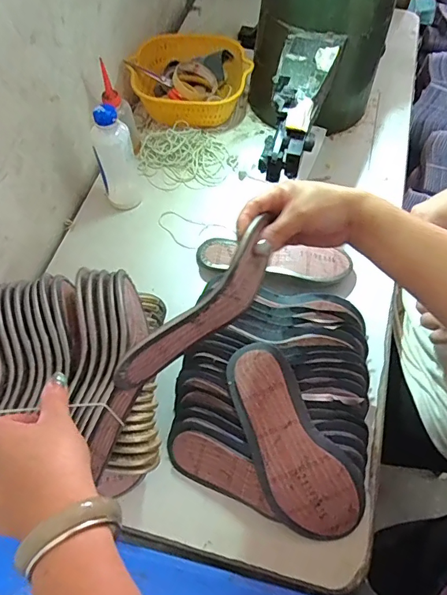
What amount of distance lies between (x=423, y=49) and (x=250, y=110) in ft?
4.593

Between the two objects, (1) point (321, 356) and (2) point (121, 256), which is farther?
(2) point (121, 256)

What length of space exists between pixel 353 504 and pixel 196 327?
26.8 cm

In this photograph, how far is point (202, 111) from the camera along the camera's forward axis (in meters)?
0.798

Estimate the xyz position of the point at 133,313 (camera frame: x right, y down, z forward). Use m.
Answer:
(-0.091, 0.016, 0.448)

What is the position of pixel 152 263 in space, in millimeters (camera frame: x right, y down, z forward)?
(-112, -54, 709)

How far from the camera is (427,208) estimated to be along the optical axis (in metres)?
0.571

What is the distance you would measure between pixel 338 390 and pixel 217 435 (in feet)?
0.501

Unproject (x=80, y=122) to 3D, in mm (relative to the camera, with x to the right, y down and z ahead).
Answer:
(-229, -280, 714)

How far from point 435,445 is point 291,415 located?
0.263 m

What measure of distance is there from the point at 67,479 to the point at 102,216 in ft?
1.735

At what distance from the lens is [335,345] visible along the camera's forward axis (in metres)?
0.560

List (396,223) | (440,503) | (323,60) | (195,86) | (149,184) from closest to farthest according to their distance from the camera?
(396,223) → (323,60) → (149,184) → (195,86) → (440,503)

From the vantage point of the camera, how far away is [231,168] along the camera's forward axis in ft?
2.601

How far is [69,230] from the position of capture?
0.723 metres

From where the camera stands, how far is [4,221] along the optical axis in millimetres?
589

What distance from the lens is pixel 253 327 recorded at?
0.583 meters

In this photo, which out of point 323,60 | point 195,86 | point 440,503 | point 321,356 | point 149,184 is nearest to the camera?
point 321,356

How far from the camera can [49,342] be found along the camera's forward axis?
1.394ft

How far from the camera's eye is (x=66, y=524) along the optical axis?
28.4cm

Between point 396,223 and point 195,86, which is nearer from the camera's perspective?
point 396,223

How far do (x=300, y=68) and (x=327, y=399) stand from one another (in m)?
0.465

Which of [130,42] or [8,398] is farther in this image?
[130,42]
